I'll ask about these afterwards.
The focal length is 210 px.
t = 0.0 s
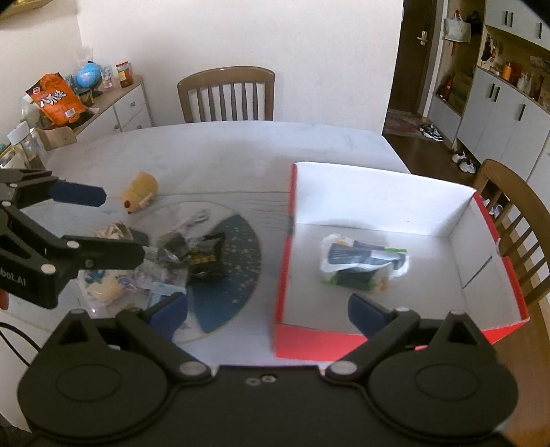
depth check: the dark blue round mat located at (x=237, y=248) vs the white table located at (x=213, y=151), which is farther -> the white table
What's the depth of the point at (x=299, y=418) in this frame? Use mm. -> 37 mm
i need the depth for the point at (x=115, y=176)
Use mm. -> 416 mm
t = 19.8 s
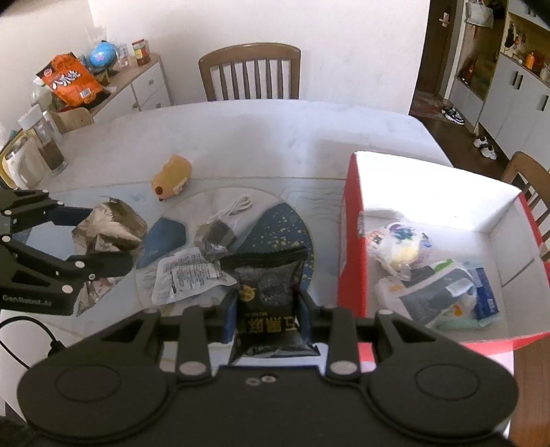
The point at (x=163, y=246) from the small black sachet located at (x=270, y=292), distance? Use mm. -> 205 mm
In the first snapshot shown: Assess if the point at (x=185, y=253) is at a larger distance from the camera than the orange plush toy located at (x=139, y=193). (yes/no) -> no
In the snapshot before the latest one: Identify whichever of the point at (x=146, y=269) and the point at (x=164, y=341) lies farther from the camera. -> the point at (x=146, y=269)
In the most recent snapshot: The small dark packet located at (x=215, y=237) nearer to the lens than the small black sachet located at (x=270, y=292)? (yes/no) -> no
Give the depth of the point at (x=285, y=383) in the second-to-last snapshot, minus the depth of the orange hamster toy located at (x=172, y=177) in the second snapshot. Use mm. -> -243 mm
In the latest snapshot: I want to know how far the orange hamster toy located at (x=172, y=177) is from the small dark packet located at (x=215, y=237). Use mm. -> 122 mm
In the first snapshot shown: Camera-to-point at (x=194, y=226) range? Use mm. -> 328 mm
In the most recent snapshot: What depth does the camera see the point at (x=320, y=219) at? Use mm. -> 267 mm
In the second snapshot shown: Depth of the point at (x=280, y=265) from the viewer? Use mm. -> 120 mm
